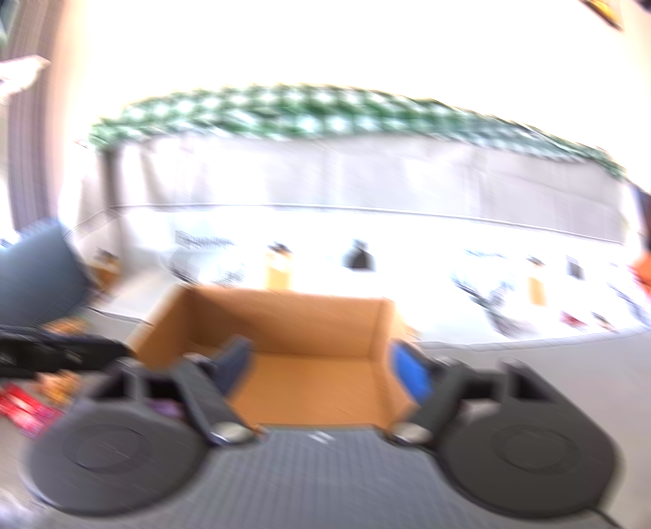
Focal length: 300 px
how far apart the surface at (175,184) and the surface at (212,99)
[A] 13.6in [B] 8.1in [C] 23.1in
[B] 8.1in
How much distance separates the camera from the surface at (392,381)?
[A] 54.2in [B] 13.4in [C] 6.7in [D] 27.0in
[B] 13.4in
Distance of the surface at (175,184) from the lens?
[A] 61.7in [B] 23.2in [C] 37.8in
[B] 23.2in
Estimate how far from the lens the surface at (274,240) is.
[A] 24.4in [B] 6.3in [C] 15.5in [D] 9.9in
[A] 24.4in
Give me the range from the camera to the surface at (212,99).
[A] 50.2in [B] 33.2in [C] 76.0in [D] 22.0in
[D] 22.0in
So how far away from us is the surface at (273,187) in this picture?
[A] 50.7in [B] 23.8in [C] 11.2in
[B] 23.8in
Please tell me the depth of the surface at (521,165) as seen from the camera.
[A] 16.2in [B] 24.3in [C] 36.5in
[B] 24.3in
